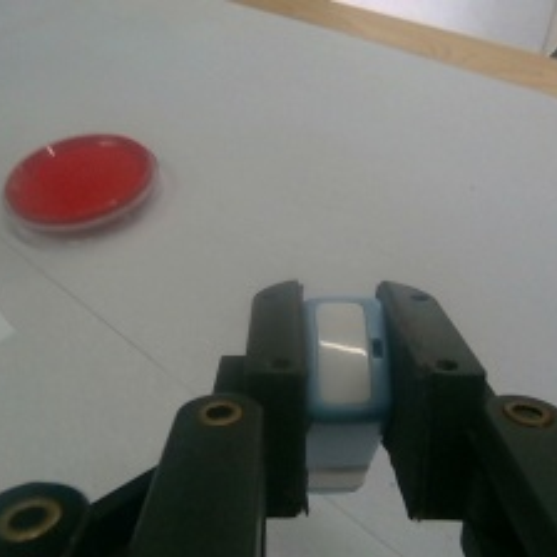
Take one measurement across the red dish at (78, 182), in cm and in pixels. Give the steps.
Actual size ≈ 7.8 cm
Edge pixels: (6, 184), (152, 184)
Size in pixels = 152 - 6 = 146 px
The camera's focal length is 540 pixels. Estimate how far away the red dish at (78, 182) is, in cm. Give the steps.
Depth = focal length * actual size / size in pixels = 540 * 7.8 / 146 = 28.8 cm
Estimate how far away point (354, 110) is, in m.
0.342
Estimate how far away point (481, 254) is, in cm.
25.1
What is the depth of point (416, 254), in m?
0.252
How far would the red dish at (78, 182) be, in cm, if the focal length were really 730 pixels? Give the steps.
Depth = focal length * actual size / size in pixels = 730 * 7.8 / 146 = 39.0 cm
